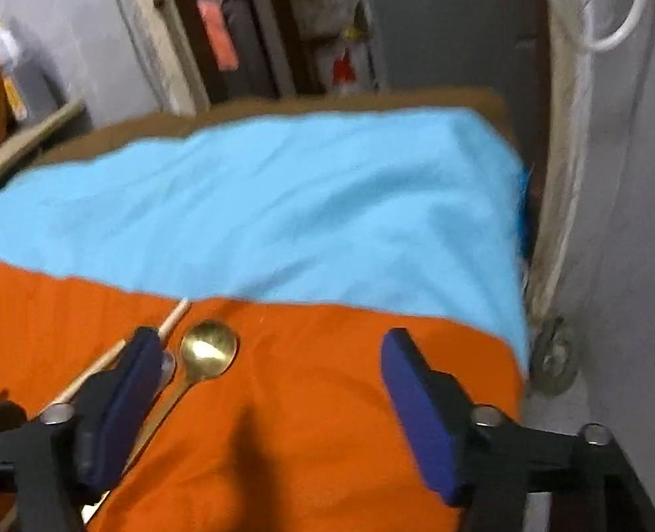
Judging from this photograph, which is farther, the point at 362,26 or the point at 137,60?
the point at 362,26

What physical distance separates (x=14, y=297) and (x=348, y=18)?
1.816 metres

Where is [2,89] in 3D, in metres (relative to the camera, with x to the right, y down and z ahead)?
(-0.645, -0.346, 0.566)

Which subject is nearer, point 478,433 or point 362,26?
point 478,433

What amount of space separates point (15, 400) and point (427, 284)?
222mm

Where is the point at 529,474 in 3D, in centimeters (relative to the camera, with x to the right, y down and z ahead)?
(4.3, 4.3, 6.9)

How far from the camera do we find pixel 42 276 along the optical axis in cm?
23.3

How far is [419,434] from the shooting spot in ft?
0.292

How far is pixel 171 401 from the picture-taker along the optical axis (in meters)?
0.163

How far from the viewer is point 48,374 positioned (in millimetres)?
174

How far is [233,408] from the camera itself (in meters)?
0.155

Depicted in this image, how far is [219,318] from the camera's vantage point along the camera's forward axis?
189mm

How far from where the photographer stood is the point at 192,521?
4.74 inches

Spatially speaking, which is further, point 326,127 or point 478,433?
point 326,127

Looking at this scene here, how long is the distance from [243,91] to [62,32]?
794mm

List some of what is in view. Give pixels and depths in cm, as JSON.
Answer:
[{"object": "grey cabinet", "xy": [442, 4], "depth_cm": 79.7}, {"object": "chopstick", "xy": [175, 316], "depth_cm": 19.2}, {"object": "gold spoon", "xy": [209, 349], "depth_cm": 17.4}]

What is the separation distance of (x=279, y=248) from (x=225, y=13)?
1.284m

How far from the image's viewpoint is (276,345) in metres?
0.174
